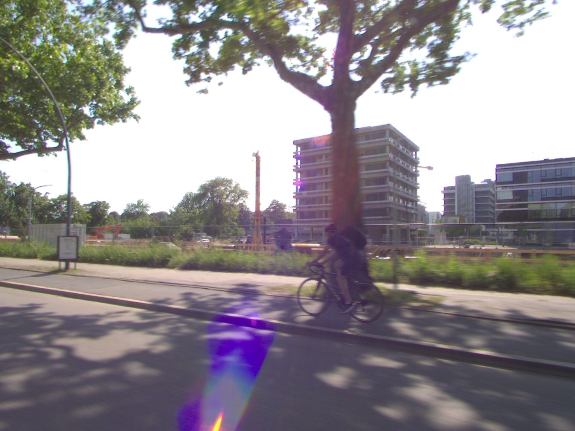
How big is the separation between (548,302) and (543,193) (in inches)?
3273

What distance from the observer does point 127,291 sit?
9.64 metres

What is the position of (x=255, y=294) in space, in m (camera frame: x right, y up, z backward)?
(-0.78, -1.89, -9.06)

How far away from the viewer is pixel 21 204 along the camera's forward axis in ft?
225

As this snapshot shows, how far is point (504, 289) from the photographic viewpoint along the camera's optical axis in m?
9.75

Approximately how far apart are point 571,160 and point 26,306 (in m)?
91.6

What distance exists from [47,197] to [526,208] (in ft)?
328

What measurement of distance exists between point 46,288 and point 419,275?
35.7 ft

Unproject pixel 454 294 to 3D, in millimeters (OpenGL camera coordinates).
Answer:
(4133, -1888, -9282)

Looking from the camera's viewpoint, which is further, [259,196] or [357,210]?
[259,196]

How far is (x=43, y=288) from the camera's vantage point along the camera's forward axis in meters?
10.3

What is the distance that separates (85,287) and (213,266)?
5219 millimetres

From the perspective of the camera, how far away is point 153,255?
53.9 ft

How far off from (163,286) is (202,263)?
4.56m

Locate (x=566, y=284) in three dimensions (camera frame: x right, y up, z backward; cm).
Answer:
(695, -166, -947)

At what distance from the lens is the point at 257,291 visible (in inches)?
367

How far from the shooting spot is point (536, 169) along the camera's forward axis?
256ft

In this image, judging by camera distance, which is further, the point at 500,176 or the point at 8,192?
the point at 500,176

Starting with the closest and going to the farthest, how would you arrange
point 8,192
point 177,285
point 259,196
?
point 177,285 → point 259,196 → point 8,192

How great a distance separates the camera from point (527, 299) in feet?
28.5

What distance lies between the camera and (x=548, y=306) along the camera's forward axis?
790 cm

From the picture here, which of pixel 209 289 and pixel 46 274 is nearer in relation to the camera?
pixel 209 289

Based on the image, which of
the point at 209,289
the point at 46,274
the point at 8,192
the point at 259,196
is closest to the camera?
the point at 209,289
